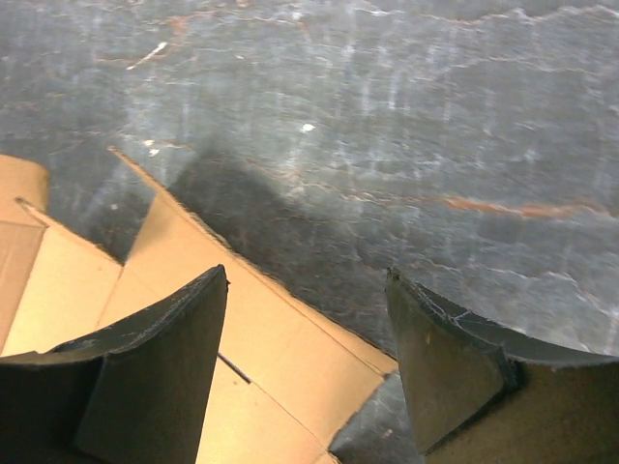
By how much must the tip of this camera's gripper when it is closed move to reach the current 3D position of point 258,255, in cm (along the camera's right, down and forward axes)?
(-2.8, -0.3, 7.6)

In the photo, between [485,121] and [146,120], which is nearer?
[485,121]

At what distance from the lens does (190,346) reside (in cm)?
10.3

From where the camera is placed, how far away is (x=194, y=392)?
10.7 centimetres

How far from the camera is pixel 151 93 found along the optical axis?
0.782 feet

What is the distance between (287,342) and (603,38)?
211 millimetres

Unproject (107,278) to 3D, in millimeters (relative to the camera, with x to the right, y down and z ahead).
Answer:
(-145, 33, 270)

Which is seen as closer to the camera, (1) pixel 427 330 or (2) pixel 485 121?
(1) pixel 427 330

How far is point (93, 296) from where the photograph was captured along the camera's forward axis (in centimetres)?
27.7

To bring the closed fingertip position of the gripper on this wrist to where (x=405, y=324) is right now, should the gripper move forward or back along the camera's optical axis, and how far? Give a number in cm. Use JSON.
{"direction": "back", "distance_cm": 2.9}

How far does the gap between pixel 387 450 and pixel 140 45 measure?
0.940 ft

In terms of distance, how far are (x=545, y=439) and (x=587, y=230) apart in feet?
0.473

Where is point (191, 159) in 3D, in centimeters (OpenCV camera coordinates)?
(-7.4, -4.6, 23.4)

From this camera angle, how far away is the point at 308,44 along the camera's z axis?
0.199 m

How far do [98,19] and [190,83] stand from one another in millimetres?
86

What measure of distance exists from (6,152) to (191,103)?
18.1 centimetres

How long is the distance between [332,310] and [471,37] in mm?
153

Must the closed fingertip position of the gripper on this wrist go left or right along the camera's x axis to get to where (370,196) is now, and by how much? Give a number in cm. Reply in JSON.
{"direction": "right", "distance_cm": 3.4}

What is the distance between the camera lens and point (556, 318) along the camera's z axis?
0.174 m

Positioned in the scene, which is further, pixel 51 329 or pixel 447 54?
pixel 51 329

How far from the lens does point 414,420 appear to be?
11.2 centimetres

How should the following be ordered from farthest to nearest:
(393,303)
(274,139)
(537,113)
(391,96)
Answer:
(274,139)
(391,96)
(537,113)
(393,303)

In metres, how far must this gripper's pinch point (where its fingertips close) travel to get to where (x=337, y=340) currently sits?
0.081

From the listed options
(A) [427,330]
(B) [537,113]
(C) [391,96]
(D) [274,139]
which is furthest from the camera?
(D) [274,139]

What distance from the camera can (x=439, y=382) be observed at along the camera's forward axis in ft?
0.295

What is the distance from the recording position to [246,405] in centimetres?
24.3

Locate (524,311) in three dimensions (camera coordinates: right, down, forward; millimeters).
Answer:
(103, 37, 178)
